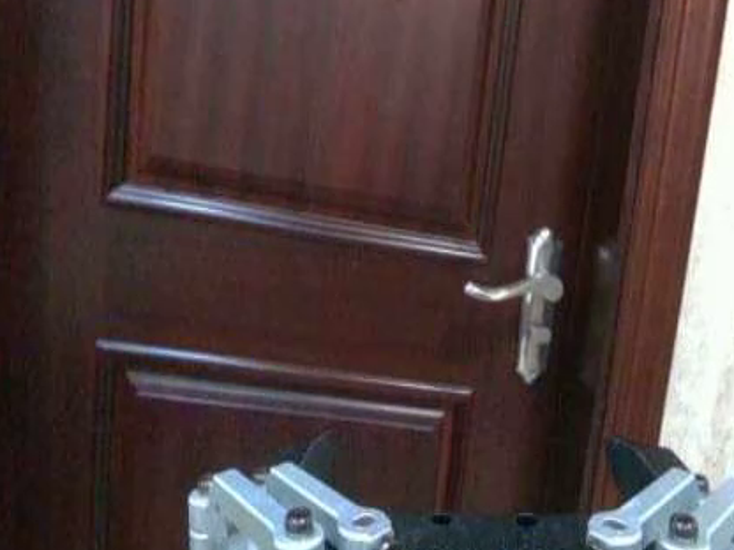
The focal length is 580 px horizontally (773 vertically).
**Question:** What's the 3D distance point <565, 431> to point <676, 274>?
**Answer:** roughly 20.1 cm

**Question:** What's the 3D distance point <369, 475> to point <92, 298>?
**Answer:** roughly 35.5 cm

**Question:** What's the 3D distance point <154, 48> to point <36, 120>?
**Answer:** roughly 13.8 cm

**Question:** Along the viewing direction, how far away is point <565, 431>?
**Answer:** roughly 68.0 cm

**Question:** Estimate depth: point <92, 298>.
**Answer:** roughly 69.3 cm

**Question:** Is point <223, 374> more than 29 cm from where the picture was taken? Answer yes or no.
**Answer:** yes

